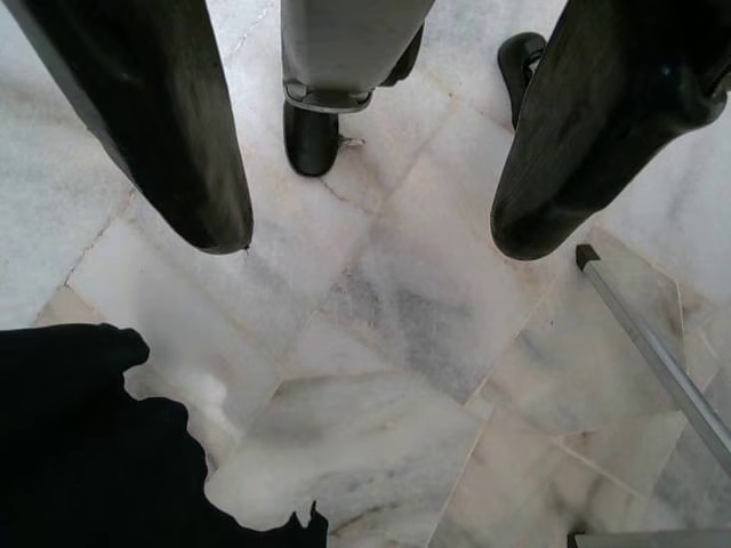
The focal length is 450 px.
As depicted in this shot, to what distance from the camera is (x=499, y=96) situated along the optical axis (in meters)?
0.626

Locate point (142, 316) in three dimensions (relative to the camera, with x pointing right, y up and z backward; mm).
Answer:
(-299, -47, -614)

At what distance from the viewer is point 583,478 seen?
73.2cm

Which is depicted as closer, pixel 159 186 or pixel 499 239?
pixel 159 186

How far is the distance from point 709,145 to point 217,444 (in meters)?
0.846

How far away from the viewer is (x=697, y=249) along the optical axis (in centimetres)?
69.5

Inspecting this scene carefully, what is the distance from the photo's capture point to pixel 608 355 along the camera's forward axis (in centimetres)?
70.3

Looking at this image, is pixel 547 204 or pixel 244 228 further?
pixel 244 228

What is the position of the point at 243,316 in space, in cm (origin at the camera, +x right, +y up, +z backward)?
(-16.6, -4.8, -63.0)

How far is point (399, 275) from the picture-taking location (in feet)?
2.125

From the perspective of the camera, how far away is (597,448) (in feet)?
2.386

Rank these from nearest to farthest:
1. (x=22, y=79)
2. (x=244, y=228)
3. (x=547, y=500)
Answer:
(x=244, y=228), (x=22, y=79), (x=547, y=500)

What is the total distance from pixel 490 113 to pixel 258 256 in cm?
37.5

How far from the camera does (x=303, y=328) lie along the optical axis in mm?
642

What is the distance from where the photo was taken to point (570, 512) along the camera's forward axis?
739 mm

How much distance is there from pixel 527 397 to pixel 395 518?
0.902 feet

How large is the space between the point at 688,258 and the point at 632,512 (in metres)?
0.426

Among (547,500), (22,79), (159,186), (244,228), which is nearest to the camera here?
(159,186)

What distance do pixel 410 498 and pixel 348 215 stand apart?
0.440 metres

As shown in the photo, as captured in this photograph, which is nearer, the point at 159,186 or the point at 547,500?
the point at 159,186

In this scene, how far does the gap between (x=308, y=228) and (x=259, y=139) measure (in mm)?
134

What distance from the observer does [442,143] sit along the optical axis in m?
0.629

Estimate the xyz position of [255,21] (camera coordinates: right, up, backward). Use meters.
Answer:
(-0.141, 0.338, -0.588)
